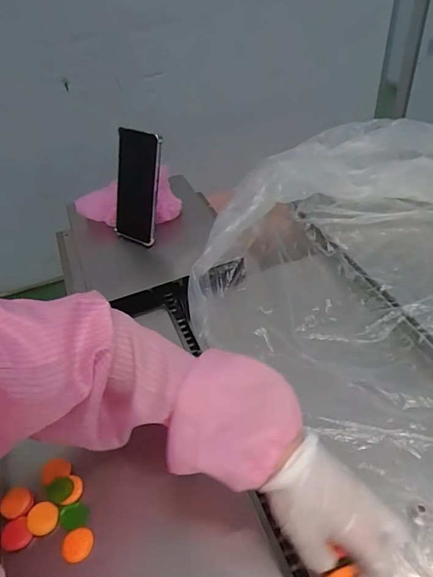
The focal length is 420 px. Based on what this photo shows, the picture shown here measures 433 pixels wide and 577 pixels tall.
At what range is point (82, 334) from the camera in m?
0.348

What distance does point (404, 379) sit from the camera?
18.72 inches

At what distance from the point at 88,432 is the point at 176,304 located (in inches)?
10.83

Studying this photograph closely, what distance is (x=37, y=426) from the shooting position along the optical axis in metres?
0.321

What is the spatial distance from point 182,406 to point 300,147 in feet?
1.500

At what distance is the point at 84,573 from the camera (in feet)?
1.290

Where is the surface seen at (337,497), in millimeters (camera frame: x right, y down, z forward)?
(86, 149, 299)

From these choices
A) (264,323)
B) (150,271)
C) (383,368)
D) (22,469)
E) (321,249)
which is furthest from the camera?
(150,271)

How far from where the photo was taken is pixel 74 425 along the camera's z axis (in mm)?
396

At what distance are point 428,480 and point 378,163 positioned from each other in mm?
445

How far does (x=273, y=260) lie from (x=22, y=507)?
0.443 meters

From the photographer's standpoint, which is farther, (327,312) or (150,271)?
(150,271)

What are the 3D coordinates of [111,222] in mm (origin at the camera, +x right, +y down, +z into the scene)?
(-172, -109, 691)

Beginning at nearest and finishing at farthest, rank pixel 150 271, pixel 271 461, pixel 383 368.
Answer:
pixel 271 461 < pixel 383 368 < pixel 150 271

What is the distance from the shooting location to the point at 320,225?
0.633 metres

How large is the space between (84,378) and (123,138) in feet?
1.333

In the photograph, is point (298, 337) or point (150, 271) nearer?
point (298, 337)

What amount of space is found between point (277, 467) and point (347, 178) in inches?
19.64

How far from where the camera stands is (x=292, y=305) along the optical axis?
1.867ft

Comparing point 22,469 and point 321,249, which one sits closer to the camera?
point 22,469

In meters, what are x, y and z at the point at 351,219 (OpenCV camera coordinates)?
(0.203, -0.103, 0.631)

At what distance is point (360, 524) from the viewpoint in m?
0.295

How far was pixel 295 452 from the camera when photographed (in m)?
0.304
